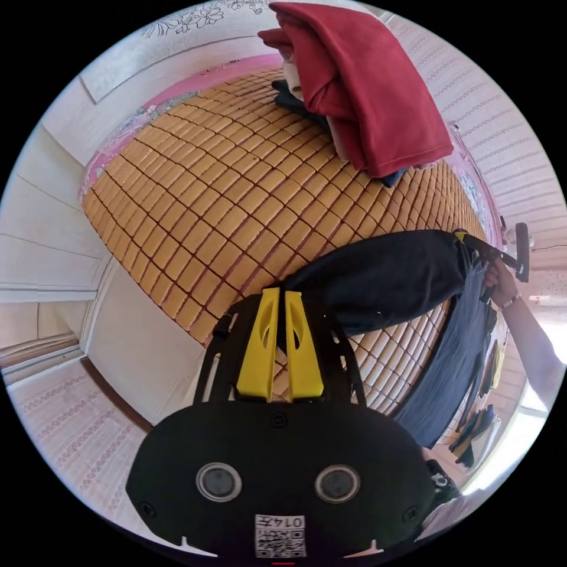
**what depth is the mat seen at (x=224, y=195) at
I need it in centimetres. No need to be exact.**
The mat seen at (x=224, y=195) sits about 16 cm away.

**how far is it the mat seen at (x=224, y=195) to the black long sleeve seen at (x=384, y=277)
I need it in centimetres. No need to be exact.**
Approximately 21 cm.

**For this image, determine the depth of the surface at (x=212, y=250). I need it in centimetres. No need to be exact.**
Roughly 16 cm from the viewpoint.

**What's the range from the camera to the black long sleeve seen at (x=384, y=277) (centimetres)? No need to be exact.**
The black long sleeve seen at (x=384, y=277) sits about 18 cm away.

